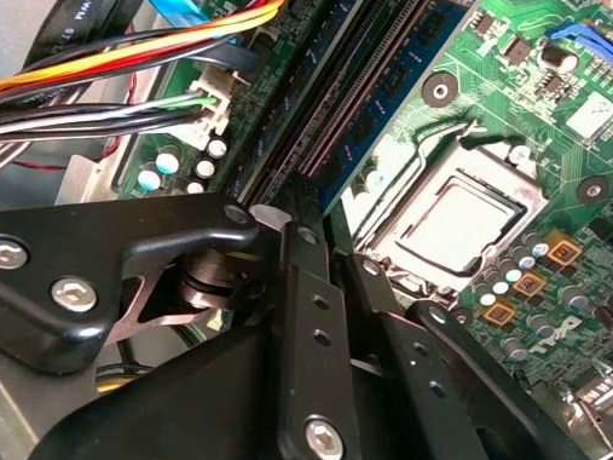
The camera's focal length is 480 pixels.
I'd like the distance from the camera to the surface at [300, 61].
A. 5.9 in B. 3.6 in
A
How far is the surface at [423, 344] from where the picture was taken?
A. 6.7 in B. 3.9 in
B
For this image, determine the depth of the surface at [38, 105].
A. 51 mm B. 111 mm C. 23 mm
B
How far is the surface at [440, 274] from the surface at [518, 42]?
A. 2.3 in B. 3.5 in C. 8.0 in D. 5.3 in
B
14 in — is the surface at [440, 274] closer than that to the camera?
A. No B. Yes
B
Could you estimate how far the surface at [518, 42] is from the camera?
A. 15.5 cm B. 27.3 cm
A
